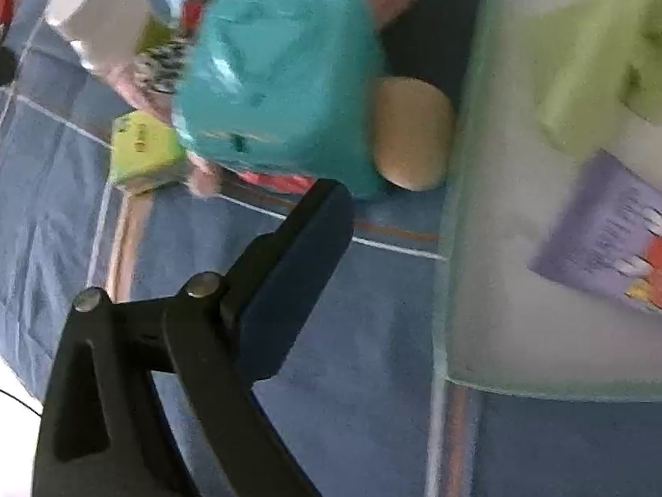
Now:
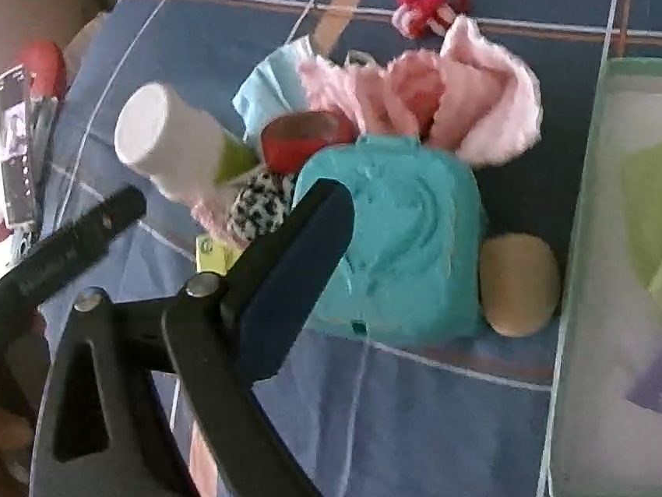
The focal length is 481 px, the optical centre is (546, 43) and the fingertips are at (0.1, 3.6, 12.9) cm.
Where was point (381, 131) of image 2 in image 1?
out of view
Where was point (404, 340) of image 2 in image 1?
[280, 156]
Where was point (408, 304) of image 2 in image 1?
[287, 114]
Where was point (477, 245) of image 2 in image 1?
[368, 78]
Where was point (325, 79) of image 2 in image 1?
out of view
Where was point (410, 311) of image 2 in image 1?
[287, 121]
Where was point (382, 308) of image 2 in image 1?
[262, 120]
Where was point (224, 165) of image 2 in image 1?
[146, 37]
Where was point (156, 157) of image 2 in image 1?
[80, 18]
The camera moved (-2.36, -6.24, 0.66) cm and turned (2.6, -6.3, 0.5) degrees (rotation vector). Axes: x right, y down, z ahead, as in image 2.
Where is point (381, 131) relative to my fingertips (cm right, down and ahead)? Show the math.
Same point in image 1: out of view, so can't triangulate
Depth ≈ 20.4 cm
Right of the camera ≈ -7.4 cm
Down from the camera ≈ 3.9 cm
Offset = (right, down, depth) − fingertips = (-7.4, 3.9, 20.4) − (0.1, 3.6, 12.9) = (-7.5, 0.3, 7.5) cm
If I closed now, would that point be between the fingertips? no
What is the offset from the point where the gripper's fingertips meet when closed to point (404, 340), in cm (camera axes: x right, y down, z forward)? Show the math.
Same point in image 1: (280, 156)
Lens distortion: too large to triangulate
Depth ≈ 14.6 cm
Right of the camera ≈ -5.2 cm
Down from the camera ≈ 10.9 cm
Offset = (right, down, depth) − fingertips = (-5.2, 10.9, 14.6) − (0.1, 3.6, 12.9) = (-5.3, 7.3, 1.7) cm
If I closed now, would that point be between the fingertips? no
